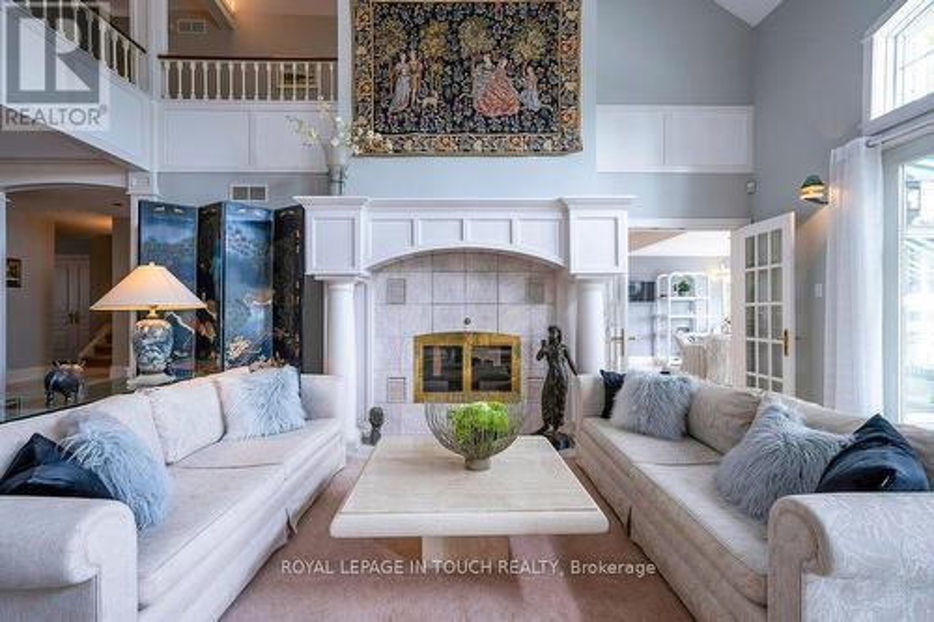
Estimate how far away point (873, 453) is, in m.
1.42
